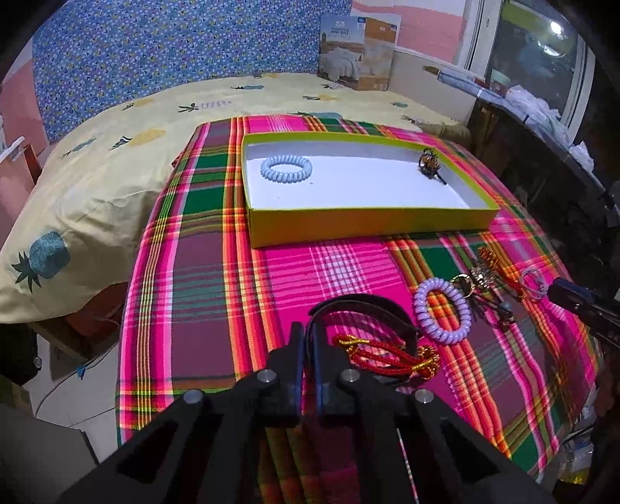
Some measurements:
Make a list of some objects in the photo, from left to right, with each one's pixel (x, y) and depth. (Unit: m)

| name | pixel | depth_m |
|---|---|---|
| plaid tablecloth | [205, 309] | 0.136 |
| light blue spiral hair tie | [267, 171] | 0.225 |
| yellow-green open box | [357, 185] | 0.238 |
| black headband | [384, 310] | 0.132 |
| red braided cord bracelet | [427, 362] | 0.115 |
| purple spiral hair tie | [430, 327] | 0.138 |

